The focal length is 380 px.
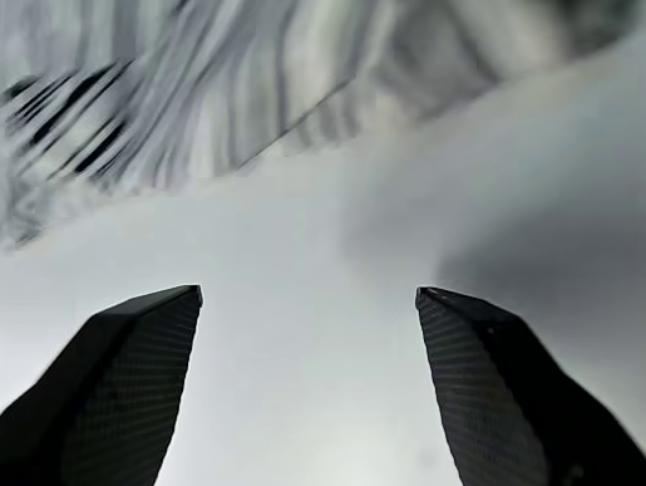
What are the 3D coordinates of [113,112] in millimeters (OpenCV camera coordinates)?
(-99, -61, 185)

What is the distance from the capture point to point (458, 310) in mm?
75

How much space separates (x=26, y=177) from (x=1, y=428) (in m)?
0.229

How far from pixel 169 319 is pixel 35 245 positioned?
0.193 m

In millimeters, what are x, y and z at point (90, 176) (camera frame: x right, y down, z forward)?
(-116, -33, 192)

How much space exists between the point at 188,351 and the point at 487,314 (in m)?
0.068

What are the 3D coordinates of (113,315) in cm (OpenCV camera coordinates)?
(-3.9, 1.4, 6.9)

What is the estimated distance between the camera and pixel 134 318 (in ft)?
0.220

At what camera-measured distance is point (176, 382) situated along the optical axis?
8.2 centimetres

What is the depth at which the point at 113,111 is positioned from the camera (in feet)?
0.607

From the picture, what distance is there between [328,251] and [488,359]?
0.075m

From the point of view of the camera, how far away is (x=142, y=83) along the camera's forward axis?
0.577 feet

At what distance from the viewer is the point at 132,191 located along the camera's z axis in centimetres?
17.6

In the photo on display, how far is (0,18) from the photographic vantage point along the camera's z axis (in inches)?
10.50

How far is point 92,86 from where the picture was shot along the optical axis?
195 mm

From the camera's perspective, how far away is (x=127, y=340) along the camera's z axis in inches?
2.46

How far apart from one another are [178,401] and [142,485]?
0.066 ft
